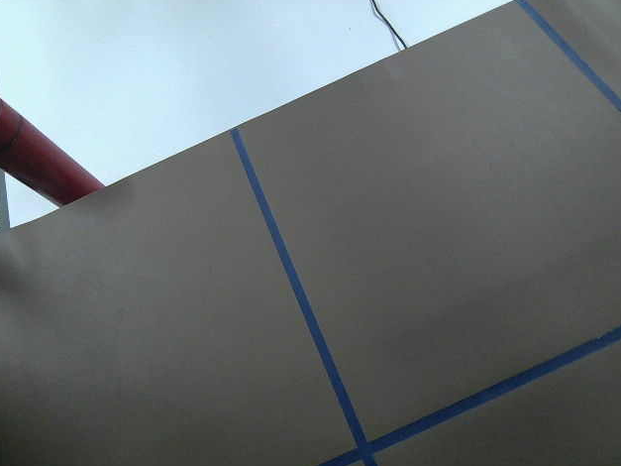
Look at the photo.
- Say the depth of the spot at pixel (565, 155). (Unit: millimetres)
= 490
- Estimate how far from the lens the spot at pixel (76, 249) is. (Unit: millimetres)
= 557
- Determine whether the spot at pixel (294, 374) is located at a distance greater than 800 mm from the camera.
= no
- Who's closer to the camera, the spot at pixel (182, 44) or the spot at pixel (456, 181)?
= spot at pixel (456, 181)
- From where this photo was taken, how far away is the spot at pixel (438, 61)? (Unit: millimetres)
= 570
